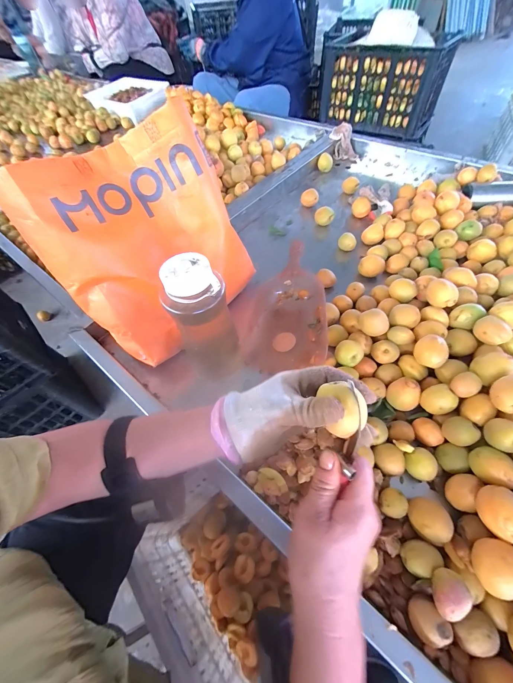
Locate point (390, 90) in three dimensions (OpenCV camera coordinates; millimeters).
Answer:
(564, -1057, 1130)

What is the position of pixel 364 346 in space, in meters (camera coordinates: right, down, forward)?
(0.197, 0.008, 0.487)

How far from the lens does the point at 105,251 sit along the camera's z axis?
0.391 m

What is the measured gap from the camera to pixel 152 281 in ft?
1.419

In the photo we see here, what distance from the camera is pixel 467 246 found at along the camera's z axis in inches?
23.59

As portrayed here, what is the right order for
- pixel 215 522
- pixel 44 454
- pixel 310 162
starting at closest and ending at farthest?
pixel 44 454 → pixel 215 522 → pixel 310 162

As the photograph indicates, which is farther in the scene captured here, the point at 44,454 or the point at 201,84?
the point at 201,84

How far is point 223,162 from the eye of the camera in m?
0.814

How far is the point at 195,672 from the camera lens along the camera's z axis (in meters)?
0.428

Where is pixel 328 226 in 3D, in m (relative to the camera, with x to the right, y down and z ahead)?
(0.195, -0.313, 0.728)

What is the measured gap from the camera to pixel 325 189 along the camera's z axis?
83.4cm

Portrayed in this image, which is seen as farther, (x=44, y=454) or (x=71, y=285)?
(x=71, y=285)

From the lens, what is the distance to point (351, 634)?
0.623ft

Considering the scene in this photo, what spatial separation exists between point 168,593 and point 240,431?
0.491 m

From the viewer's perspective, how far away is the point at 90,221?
0.378m

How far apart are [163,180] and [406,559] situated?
625mm

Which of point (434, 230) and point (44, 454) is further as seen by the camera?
point (434, 230)

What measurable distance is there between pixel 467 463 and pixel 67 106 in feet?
6.671

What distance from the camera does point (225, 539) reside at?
2.179 feet

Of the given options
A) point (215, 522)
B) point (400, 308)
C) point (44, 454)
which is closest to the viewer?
point (44, 454)

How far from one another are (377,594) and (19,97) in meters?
2.643

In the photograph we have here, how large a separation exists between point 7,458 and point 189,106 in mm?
1343

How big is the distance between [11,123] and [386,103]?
181.7 centimetres
